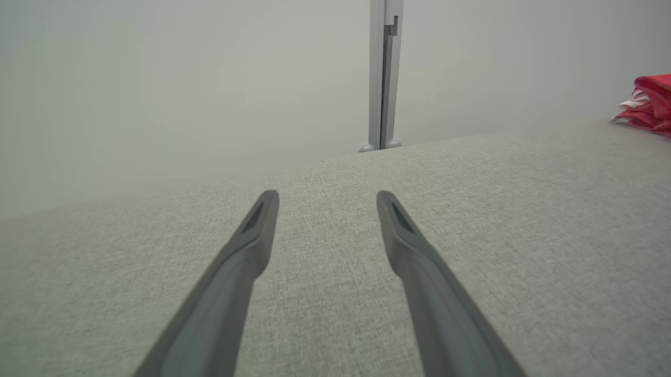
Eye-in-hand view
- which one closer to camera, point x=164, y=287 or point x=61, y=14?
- Point x=164, y=287
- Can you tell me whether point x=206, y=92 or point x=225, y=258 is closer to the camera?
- Point x=225, y=258
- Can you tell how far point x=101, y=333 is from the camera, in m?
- 0.124 m
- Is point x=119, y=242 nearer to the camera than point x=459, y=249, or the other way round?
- Point x=459, y=249
